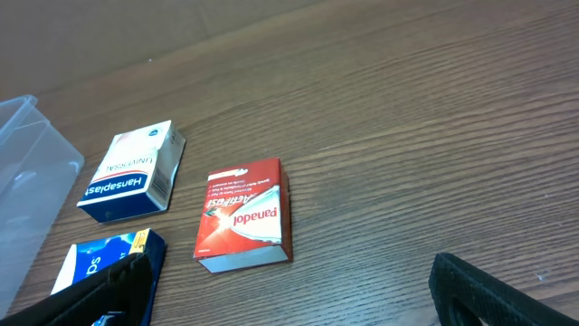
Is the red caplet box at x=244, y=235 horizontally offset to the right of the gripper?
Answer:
Nope
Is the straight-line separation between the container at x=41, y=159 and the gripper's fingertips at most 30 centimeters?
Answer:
Nope
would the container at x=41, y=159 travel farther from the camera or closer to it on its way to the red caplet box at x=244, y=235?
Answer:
Closer
